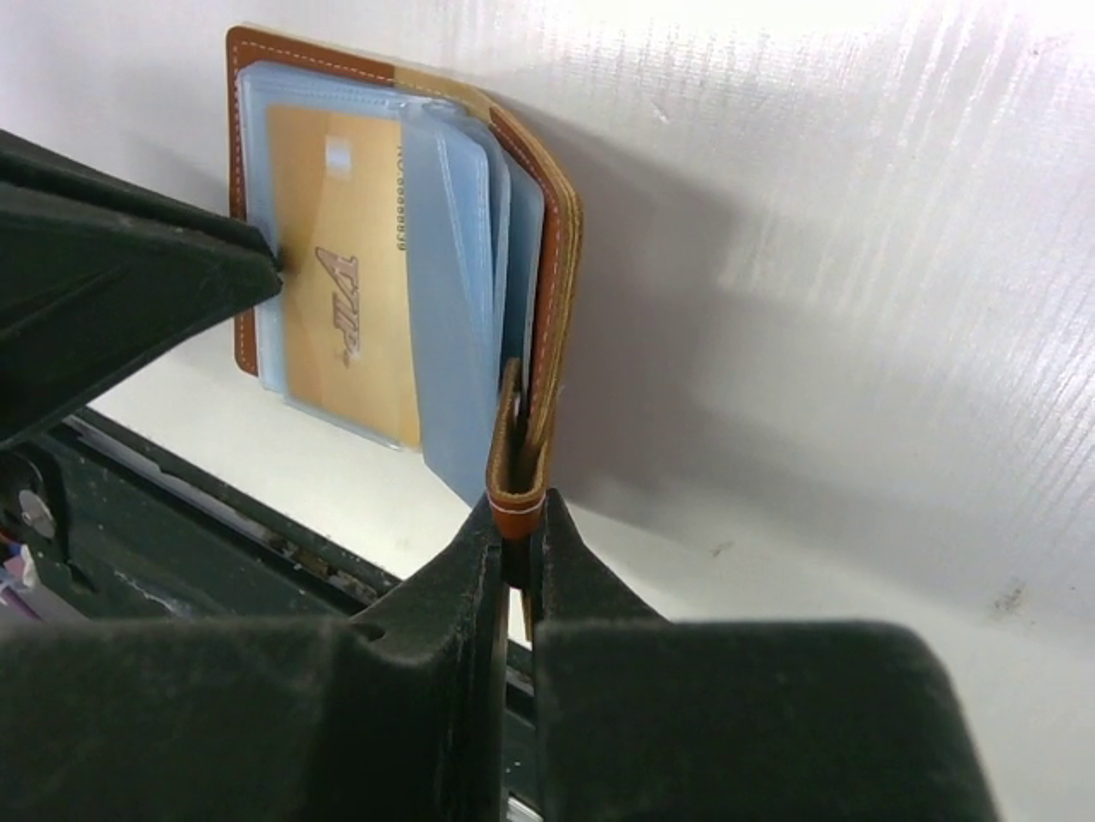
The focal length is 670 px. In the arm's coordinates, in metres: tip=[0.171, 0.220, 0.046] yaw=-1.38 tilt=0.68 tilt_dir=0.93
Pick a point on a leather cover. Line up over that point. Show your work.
Leather cover: pixel (519, 461)
Going straight down, the gripper lands at: (593, 443)
Offset right in the image ≈ 0.008 m (as if seen from straight overhead; perspective puts the point's pixel left of the landing spot)
Offset up in the image ≈ 0.018 m (as if seen from straight overhead; perspective puts the point's pixel below the landing spot)
Image right, in the arm's axes = (cos(yaw), sin(yaw)) = (cos(-1.38), sin(-1.38)) = (0.190, -0.982)
Image up, in the arm's axes = (-sin(yaw), cos(yaw)) = (0.982, 0.190)
Move = offset right × image right + offset up × image up = 0.008 × (0.190, -0.982) + 0.018 × (0.982, 0.190) = (0.019, -0.004) m
Target = tip + move = (0.171, 0.220) + (0.019, -0.004) = (0.190, 0.216) m
Length of the move = √(0.019² + (-0.004)²) = 0.019 m
Lined up before the move (within 0.02 m)? 0.019 < 0.02, so yes
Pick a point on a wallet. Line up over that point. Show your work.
Wallet: pixel (420, 218)
Going straight down, the gripper lands at: (593, 443)
Offset right in the image ≈ -0.029 m
Offset up in the image ≈ 0.060 m
Image right, in the arm's axes = (cos(yaw), sin(yaw)) = (cos(-1.38), sin(-1.38)) = (0.190, -0.982)
Image up, in the arm's axes = (-sin(yaw), cos(yaw)) = (0.982, 0.190)
Move = offset right × image right + offset up × image up = -0.029 × (0.190, -0.982) + 0.060 × (0.982, 0.190) = (0.053, 0.040) m
Target = tip + move = (0.171, 0.220) + (0.053, 0.040) = (0.224, 0.260) m
Length of the move = √(0.053² + 0.040²) = 0.066 m
Lined up before the move (within 0.02 m)? 0.066 ≥ 0.02, so no
